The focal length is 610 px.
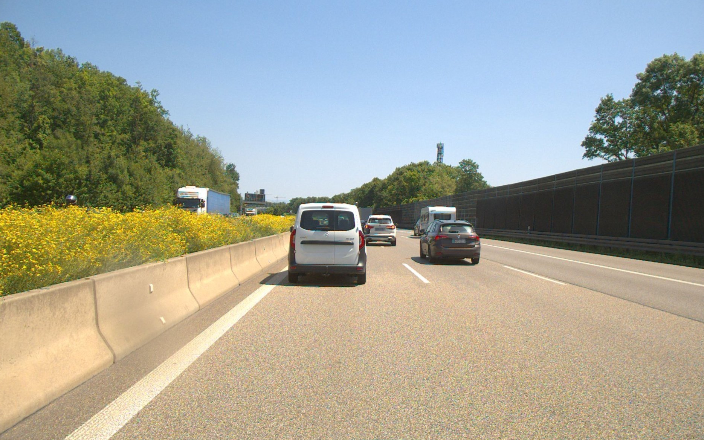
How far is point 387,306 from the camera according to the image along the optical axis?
34.5 feet

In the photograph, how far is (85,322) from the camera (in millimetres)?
5906

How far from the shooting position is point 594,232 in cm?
3730

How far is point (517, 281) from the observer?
1506 centimetres

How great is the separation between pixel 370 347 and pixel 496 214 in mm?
54886

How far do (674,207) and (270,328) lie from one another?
26000 mm

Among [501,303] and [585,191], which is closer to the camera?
[501,303]

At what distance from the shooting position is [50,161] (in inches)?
2553

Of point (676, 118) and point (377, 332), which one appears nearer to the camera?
point (377, 332)

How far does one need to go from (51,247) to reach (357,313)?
4.98 meters

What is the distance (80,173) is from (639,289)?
205ft

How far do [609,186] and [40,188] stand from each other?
58586 mm

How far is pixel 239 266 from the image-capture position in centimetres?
1400

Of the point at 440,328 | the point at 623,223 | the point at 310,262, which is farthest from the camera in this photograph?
the point at 623,223

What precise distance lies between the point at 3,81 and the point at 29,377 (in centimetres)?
7608

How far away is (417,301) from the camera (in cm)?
1105

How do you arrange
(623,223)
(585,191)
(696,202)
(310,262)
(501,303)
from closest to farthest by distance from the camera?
(501,303) < (310,262) < (696,202) < (623,223) < (585,191)

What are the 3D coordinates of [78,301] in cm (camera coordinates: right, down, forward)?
(-257, 73, 575)

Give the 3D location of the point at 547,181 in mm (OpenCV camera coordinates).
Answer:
(15014, -2790, 46439)

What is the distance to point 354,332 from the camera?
814cm

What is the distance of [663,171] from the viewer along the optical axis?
29.7 m

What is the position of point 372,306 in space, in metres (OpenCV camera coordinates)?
(0.35, 1.42, 10.50)

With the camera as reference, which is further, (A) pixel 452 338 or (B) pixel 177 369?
(A) pixel 452 338
